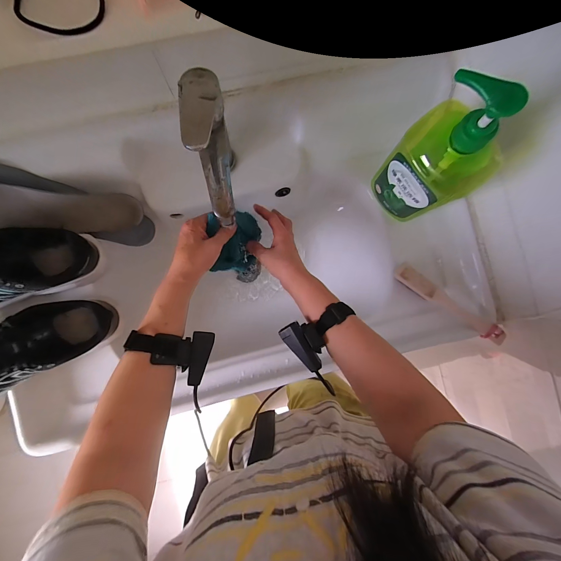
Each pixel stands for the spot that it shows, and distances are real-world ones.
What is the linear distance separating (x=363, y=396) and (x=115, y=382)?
280 millimetres

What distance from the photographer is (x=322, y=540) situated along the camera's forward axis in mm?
189

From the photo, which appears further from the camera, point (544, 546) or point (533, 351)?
point (533, 351)

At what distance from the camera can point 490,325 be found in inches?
18.99

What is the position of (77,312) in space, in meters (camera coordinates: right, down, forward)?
(-0.344, 0.054, 0.469)

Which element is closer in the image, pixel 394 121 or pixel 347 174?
pixel 394 121

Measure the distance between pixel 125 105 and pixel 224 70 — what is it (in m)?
0.158

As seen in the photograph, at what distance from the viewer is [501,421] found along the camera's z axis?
55.4 centimetres

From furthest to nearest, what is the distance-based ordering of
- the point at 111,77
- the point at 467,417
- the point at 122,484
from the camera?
the point at 467,417
the point at 111,77
the point at 122,484

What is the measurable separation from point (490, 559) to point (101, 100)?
629mm

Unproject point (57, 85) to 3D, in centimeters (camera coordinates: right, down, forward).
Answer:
(-31.5, -27.6, 39.1)

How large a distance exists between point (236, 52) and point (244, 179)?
18.3 centimetres

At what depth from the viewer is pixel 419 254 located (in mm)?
523

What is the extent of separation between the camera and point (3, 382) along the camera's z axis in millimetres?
377

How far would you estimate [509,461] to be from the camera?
8.91 inches

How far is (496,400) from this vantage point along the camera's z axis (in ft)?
1.830

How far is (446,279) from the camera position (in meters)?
0.521

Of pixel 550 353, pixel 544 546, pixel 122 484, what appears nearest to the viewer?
pixel 544 546

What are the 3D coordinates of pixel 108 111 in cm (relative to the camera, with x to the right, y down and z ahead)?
(-26.1, -25.7, 41.9)

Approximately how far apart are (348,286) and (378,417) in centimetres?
32.6

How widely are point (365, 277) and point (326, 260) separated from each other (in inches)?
3.74

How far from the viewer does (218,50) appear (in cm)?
38.6
